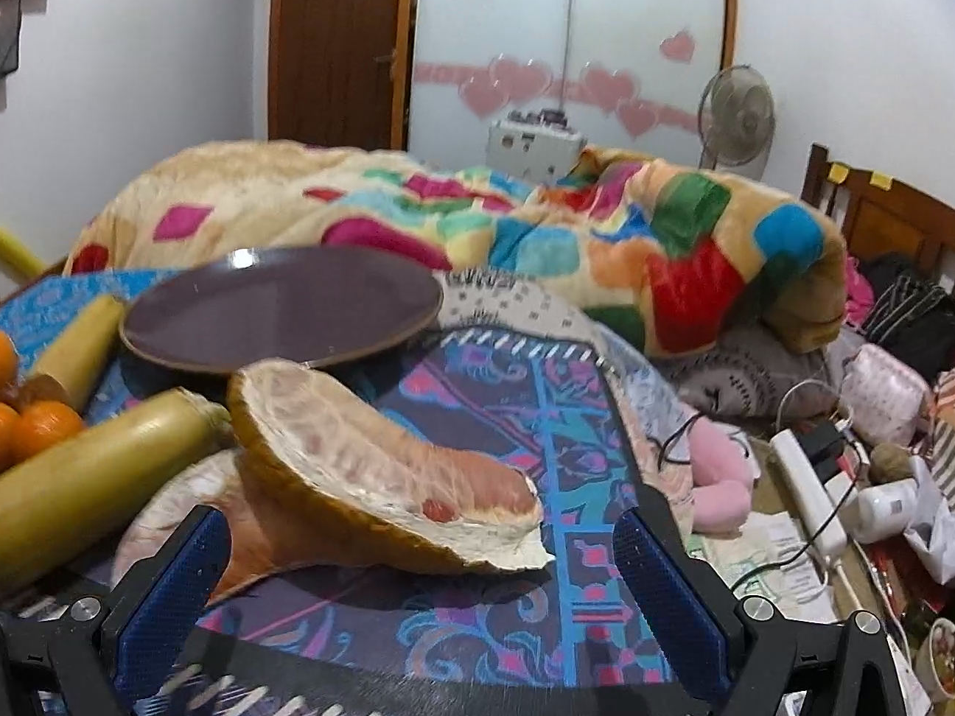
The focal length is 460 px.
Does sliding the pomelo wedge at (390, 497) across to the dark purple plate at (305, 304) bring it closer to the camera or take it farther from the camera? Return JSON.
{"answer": "farther"}
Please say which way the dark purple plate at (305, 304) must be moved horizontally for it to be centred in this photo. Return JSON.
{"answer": "right"}
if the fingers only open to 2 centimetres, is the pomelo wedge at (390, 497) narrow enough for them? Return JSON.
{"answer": false}
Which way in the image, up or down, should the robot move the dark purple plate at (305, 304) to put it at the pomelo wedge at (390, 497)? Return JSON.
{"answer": "down"}
